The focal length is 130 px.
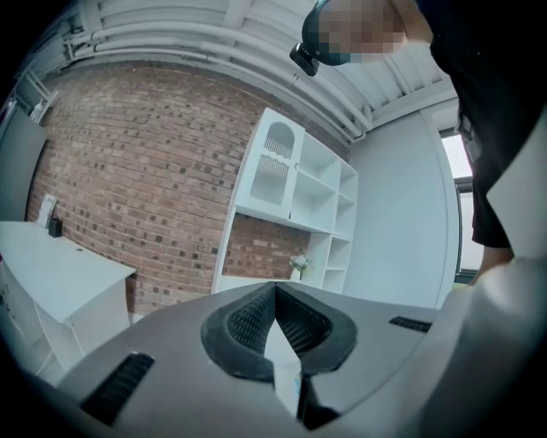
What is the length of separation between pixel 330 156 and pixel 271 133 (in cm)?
55.6

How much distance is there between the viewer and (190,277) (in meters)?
0.71

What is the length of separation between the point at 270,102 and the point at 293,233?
128.7 cm

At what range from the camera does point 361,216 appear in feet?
4.04

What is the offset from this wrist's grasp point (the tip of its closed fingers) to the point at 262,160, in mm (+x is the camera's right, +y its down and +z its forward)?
(-69, -353, 523)

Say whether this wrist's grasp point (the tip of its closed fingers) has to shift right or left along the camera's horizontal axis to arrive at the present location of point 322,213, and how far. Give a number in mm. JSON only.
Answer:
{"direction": "right", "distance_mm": 372}

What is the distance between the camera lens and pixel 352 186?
108.1 centimetres

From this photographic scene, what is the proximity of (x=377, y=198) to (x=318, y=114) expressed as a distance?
110.0 centimetres

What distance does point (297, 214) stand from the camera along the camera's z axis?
40.06 inches

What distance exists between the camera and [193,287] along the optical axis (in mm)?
717

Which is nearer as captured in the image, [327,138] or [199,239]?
[199,239]

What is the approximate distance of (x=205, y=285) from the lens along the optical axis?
2.477 ft

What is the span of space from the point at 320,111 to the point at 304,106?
180mm

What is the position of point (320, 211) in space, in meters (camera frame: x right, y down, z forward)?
(0.369, -0.051, 1.010)

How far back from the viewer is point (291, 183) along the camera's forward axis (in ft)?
2.30

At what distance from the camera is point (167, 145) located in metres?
0.65

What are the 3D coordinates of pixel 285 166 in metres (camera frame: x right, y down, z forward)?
(0.063, -0.291, 0.693)

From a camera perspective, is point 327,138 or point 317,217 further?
point 327,138

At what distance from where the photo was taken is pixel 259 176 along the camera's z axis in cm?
62.5

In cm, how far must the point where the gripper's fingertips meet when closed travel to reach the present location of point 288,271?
103.2

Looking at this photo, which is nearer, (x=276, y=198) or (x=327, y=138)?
(x=276, y=198)

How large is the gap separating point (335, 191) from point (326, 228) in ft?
0.96

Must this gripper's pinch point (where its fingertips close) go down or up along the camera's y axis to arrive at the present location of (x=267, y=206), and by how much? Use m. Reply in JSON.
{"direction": "up", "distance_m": 0.110}

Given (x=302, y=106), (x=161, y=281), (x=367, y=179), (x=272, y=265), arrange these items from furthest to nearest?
(x=367, y=179) > (x=302, y=106) > (x=272, y=265) > (x=161, y=281)

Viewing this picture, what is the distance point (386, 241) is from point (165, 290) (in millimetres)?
1786

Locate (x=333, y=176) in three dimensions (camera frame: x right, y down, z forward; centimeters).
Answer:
(47.8, -33.5, 96.2)

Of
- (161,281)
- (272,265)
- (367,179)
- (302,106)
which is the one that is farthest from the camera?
(367,179)
